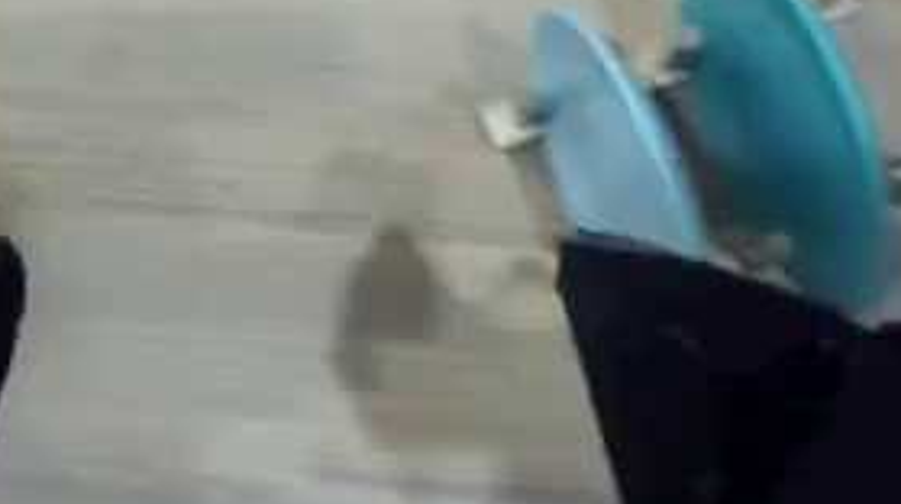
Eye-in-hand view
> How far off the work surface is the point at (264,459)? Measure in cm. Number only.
0
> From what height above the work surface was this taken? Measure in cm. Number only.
43
